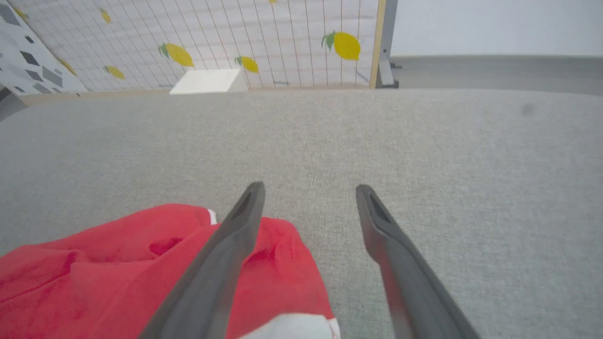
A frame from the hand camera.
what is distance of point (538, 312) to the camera 12.8 cm
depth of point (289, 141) 24.2 cm
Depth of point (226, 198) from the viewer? 20.4 cm
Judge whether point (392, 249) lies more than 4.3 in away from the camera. nope
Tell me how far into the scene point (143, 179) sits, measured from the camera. 23.4 cm
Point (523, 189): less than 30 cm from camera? yep
